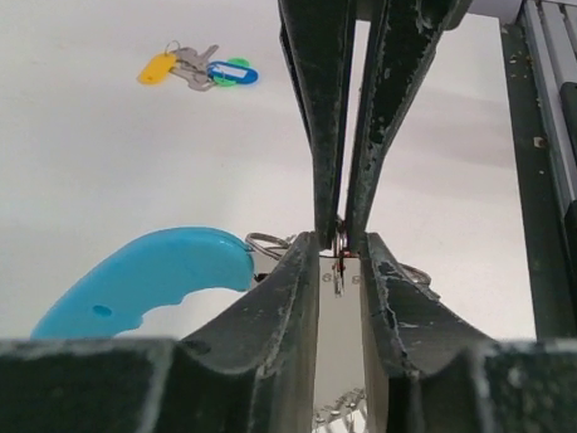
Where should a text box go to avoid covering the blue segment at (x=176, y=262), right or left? Right
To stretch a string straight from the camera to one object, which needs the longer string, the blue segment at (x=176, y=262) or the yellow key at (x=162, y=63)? The yellow key
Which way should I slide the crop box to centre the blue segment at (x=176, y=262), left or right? Left
